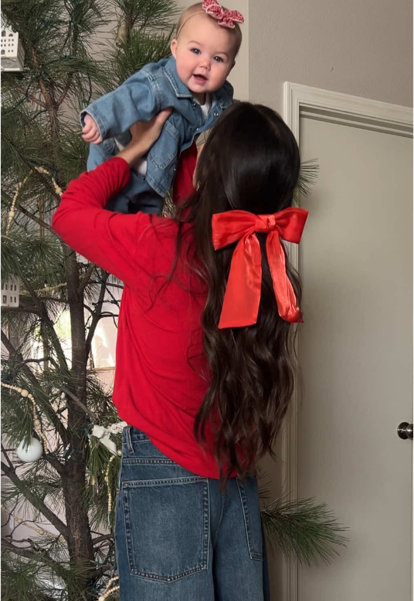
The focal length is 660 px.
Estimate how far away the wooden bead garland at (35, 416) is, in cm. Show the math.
Opposite edges: (2, 381), (49, 452)
Physical size ≈ 16.6 cm
Size in pixels = √((49 - 2)² + (452 - 381)²) = 85 px
Depth = focal length · physical size / size in pixels = 660 · 16.6 / 85 = 128.9 cm
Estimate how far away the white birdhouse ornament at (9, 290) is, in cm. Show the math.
Opposite edges: (12, 276), (12, 308)
Physical size ≈ 6.2 cm
Size in pixels = 308 - 276 = 32 px
Depth = focal length · physical size / size in pixels = 660 · 6.2 / 32 = 127.9 cm
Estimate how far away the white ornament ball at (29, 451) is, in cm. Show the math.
Opposite edges: (16, 450), (43, 450)
Physical size ≈ 5.4 cm
Size in pixels = 43 - 16 = 27 px
Depth = focal length · physical size / size in pixels = 660 · 5.4 / 27 = 132.0 cm
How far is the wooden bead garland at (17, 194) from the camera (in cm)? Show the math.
Opposite edges: (6, 228), (61, 189)
Physical size ≈ 13.7 cm
Size in pixels = √((61 - 6)² + (228 - 189)²) = 67 px
Depth = focal length · physical size / size in pixels = 660 · 13.7 / 67 = 135.0 cm
